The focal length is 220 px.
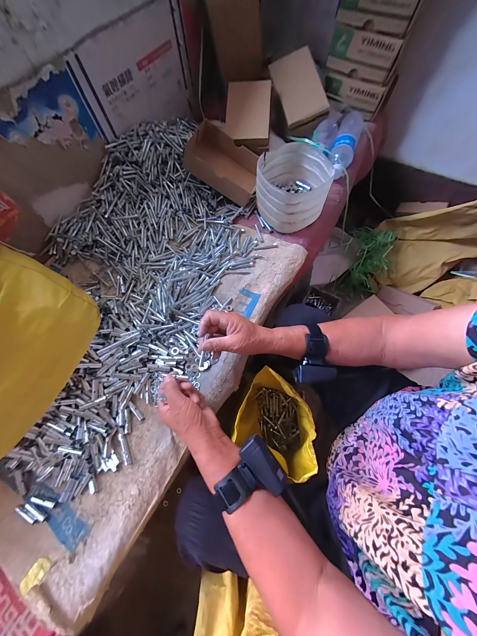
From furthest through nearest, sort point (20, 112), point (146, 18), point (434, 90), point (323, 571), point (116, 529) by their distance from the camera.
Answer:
point (434, 90) → point (146, 18) → point (20, 112) → point (116, 529) → point (323, 571)

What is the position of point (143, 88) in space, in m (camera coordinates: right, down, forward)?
(-0.252, -0.609, 0.573)

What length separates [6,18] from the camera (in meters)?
0.346

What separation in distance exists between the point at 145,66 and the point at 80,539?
1.024 meters

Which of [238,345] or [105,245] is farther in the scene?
[105,245]

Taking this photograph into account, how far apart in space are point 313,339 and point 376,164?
3.196 ft

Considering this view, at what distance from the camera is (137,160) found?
1.825 ft

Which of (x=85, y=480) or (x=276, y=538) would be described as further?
(x=85, y=480)

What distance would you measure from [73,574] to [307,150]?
90.8cm

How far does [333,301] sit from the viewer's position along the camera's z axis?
34.50 inches

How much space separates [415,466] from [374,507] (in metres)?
0.072

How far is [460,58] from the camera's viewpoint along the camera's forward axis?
0.561 metres

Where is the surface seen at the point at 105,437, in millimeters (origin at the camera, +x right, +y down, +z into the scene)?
(-237, 213, 385)

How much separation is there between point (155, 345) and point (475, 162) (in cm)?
115.7

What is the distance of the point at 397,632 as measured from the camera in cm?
18.5

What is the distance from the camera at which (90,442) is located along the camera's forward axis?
37.4cm

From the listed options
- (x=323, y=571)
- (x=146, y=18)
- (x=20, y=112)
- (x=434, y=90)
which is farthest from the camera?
(x=434, y=90)

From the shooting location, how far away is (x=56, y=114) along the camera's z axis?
442mm

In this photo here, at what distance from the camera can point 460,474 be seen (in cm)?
20.5

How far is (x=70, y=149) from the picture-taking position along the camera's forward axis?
19.42 inches

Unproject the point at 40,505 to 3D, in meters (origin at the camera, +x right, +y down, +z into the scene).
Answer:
(-0.338, 0.319, 0.368)

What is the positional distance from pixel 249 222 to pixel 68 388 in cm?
54.8

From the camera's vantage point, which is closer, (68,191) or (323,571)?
(323,571)
